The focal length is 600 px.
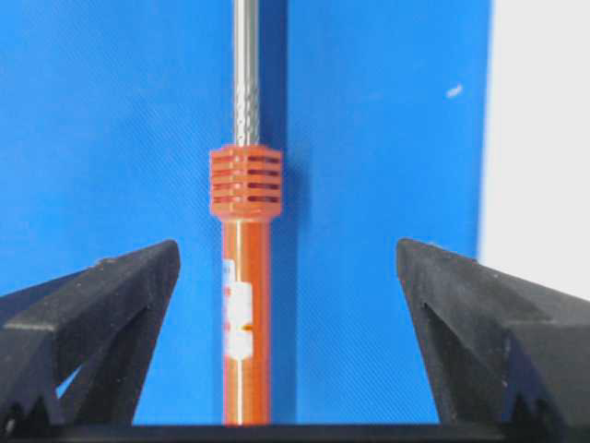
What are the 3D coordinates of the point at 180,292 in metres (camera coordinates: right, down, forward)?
(-0.039, 0.022, 0.212)

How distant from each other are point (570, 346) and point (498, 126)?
5.78 inches

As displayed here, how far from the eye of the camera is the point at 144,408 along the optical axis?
21.2 cm

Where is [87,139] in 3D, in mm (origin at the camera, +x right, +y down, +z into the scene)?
(-71, -31, 208)

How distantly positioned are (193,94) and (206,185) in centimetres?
3.2

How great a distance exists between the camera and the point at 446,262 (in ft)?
0.415

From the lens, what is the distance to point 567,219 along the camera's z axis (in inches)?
8.53

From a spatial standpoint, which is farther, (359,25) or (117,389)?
(359,25)

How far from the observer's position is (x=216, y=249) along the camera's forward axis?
21.3 centimetres

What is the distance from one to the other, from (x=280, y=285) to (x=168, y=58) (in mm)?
89

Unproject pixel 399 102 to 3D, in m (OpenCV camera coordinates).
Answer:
(0.039, -0.045, 0.213)

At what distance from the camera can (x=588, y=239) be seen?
0.217 meters

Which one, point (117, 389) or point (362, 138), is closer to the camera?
point (117, 389)

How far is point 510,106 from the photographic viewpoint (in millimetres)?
215

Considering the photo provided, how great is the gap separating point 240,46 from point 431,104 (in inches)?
2.78

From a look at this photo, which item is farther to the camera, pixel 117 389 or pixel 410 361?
pixel 410 361

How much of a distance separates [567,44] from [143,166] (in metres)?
0.157

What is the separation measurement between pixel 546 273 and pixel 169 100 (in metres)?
0.148

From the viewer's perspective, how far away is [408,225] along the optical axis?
0.704ft

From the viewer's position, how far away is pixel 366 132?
21.3 centimetres

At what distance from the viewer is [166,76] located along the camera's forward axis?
208 mm
